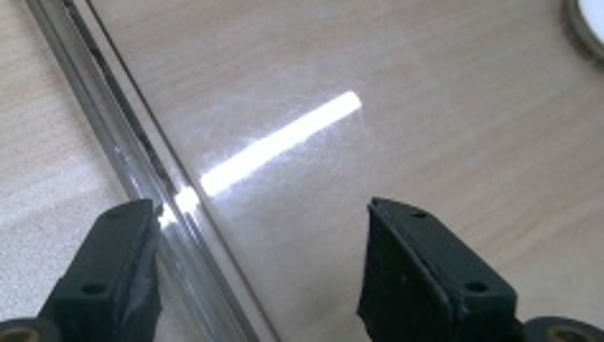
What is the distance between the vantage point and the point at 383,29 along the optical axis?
0.488 feet

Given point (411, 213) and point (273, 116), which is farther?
point (273, 116)

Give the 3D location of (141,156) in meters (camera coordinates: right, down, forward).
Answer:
(-0.034, -0.003, 0.112)

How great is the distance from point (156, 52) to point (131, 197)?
3.6 cm

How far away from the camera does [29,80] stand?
0.111m

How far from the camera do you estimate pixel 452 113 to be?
14.5 centimetres

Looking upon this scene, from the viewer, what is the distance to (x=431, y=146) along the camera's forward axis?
13.9 cm

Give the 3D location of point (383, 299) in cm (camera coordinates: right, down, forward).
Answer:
(1.2, 2.0, 8.8)

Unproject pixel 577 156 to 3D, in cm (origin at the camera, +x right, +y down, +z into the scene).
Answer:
(6.9, -0.3, 15.3)

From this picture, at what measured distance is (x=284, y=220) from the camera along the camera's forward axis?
11.8 centimetres

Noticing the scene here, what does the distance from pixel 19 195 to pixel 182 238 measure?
0.033 metres

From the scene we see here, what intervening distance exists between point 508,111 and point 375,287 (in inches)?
3.17

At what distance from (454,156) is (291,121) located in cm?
4.1

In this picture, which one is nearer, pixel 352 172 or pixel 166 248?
pixel 166 248

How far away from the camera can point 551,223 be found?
14.2cm

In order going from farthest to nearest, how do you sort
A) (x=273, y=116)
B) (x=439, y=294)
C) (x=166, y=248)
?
(x=273, y=116) > (x=166, y=248) > (x=439, y=294)

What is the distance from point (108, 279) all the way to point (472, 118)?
0.107 metres

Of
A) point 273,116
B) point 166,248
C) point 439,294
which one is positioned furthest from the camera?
point 273,116

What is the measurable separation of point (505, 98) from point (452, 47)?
0.062 feet

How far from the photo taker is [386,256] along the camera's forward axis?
0.086 meters

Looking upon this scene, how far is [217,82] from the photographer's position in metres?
0.126

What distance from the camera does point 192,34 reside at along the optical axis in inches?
5.06
